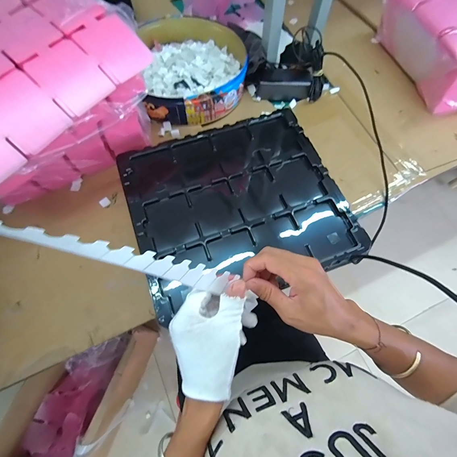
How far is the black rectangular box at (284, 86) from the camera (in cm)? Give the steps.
Edges: (257, 83), (311, 88)
Real size ~ 13.2 cm
Apparent size = sqrt((311 - 257)**2 + (88 - 83)**2) = 54 px
Focal length ~ 260 px
Distance from the camera = focal length * real size / apparent size = 260 * 13.2 / 54 = 63.6 cm
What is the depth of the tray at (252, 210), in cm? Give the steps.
Edges: (154, 309), (369, 235)
Real size ~ 41.7 cm
Apparent size = sqrt((369 - 154)**2 + (309 - 235)**2) = 227 px
Distance from the camera = focal length * real size / apparent size = 260 * 41.7 / 227 = 47.8 cm
